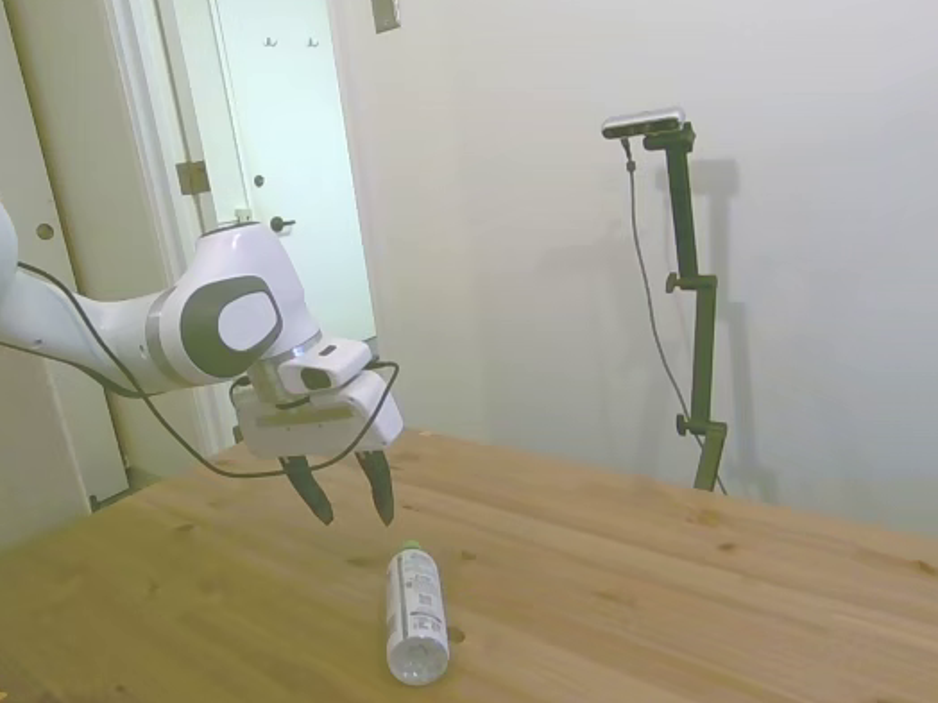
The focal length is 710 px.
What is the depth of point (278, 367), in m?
0.699
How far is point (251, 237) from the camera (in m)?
0.677
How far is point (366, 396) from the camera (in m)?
0.691
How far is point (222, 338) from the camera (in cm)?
61.1
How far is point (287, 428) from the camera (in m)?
0.762
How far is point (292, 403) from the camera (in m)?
0.724
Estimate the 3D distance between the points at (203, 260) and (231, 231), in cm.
4.0
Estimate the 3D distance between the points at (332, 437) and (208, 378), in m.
0.162
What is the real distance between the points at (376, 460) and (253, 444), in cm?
15.3
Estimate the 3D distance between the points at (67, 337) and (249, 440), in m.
0.244
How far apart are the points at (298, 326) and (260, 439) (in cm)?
16.1
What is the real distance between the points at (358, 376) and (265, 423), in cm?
14.2
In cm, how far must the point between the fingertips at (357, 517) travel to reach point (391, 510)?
5.0
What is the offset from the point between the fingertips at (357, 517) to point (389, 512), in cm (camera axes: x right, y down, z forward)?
3.8, -1.4, -2.9
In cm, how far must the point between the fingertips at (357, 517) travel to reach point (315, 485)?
6.0
